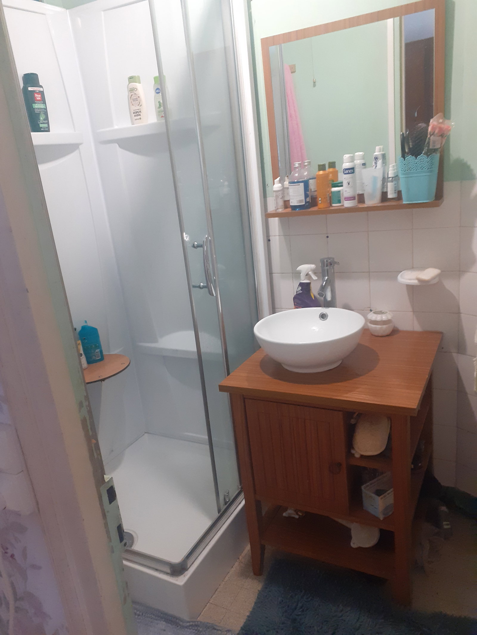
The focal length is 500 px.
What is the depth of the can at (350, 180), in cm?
167.8
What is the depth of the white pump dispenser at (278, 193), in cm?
183.1
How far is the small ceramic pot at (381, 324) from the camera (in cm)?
183.5
